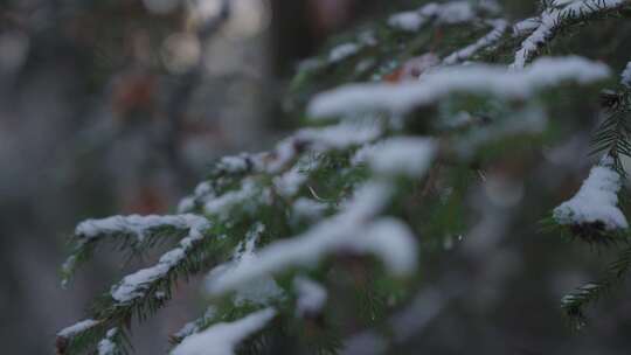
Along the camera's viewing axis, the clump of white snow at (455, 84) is forty-five centimetres out.
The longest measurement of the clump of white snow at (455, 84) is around seventeen centimetres.
